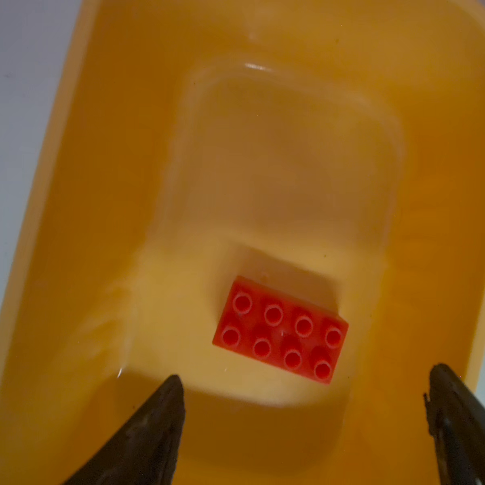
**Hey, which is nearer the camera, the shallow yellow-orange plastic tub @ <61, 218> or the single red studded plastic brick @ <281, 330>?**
the shallow yellow-orange plastic tub

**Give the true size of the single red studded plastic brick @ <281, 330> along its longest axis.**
approx. 6.4 cm

